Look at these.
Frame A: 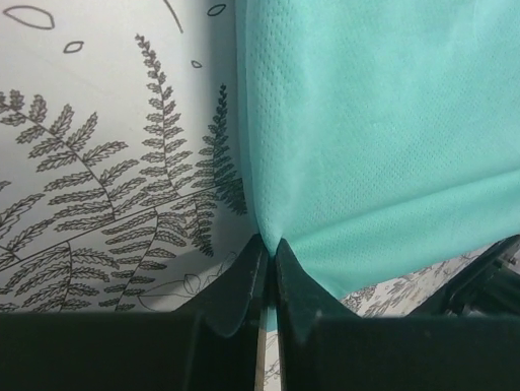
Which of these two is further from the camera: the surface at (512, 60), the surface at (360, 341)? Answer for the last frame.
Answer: the surface at (512, 60)
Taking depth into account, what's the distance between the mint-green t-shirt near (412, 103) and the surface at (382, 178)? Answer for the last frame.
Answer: 3.1 cm
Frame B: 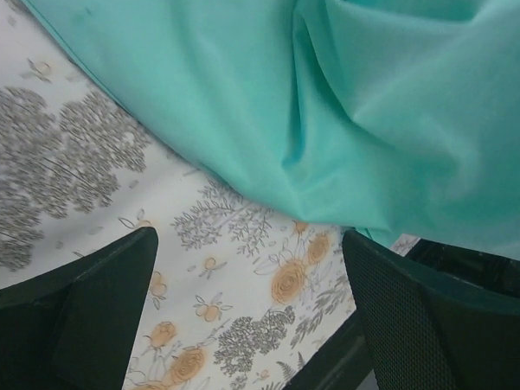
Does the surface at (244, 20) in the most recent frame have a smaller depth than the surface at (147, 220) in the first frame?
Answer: nope
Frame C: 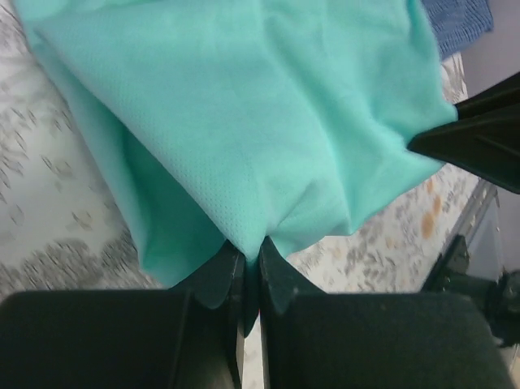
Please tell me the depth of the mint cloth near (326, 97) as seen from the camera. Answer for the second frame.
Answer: 22.7 cm
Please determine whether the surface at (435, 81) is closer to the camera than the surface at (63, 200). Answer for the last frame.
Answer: nope
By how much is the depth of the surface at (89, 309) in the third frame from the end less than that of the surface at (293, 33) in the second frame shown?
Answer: 9.8 cm
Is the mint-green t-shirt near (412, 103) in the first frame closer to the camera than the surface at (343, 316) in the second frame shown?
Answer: yep
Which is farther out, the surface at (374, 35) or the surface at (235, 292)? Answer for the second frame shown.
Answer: the surface at (235, 292)
